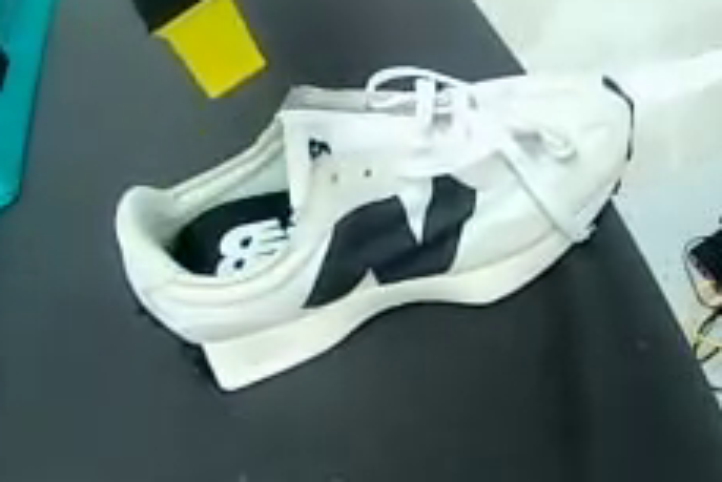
> After a quarter turn counterclockwise, is the insole above or below the shoe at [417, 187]?
below
> If the camera wanted to lean toward the insole, which way would it lean, left or right?
left
